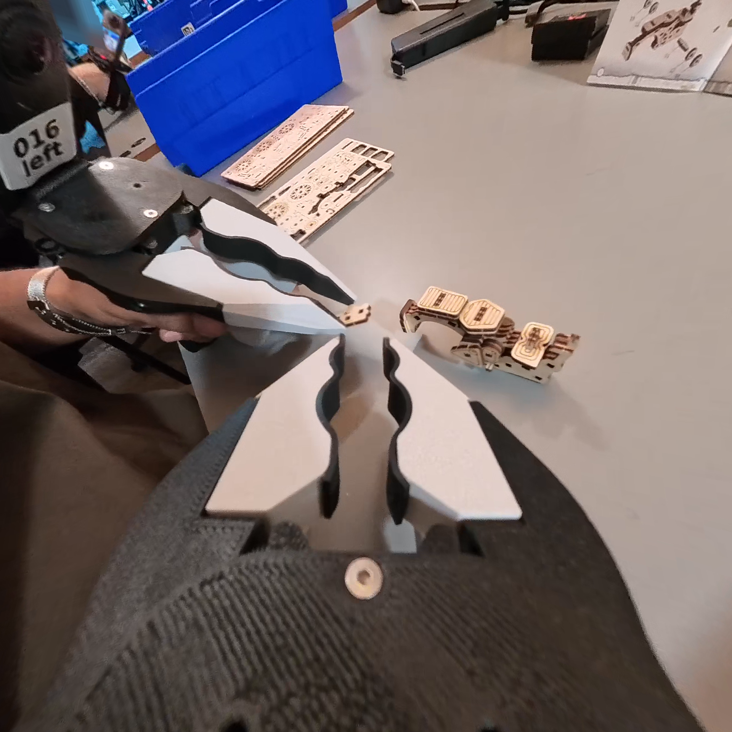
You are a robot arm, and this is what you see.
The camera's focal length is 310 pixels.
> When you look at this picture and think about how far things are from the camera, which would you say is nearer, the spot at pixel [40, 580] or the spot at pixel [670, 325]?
spot at pixel [40, 580]
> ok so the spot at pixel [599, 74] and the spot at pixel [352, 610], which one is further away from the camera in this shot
spot at pixel [599, 74]
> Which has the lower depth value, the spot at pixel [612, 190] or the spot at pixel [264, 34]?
spot at pixel [612, 190]
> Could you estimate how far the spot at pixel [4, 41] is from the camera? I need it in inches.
4.0
